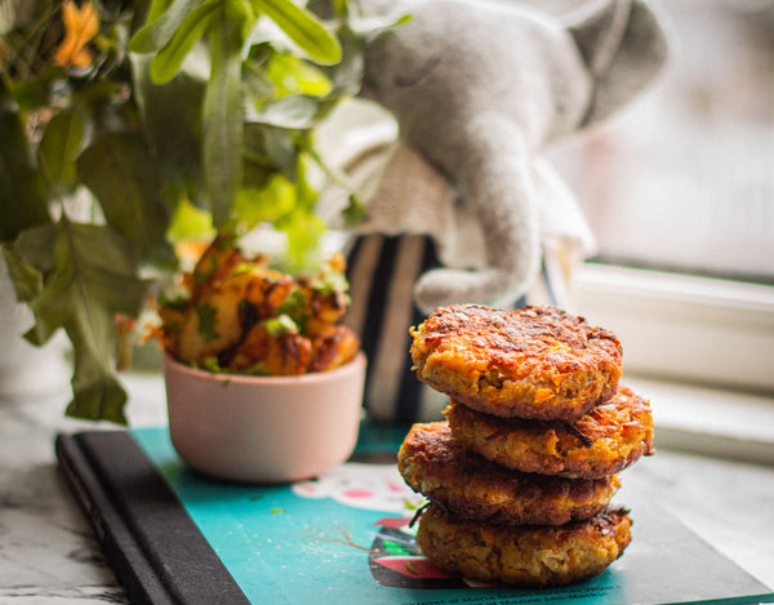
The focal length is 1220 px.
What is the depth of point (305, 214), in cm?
61.8
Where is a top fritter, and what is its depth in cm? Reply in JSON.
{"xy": [517, 361], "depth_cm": 39.8}
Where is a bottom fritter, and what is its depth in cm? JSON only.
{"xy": [523, 548], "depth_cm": 41.2}
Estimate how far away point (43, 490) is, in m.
0.50
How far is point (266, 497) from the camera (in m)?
0.49
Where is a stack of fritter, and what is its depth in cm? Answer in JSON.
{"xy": [523, 445], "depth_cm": 40.2}
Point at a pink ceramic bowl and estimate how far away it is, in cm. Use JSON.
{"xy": [265, 422], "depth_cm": 49.4}
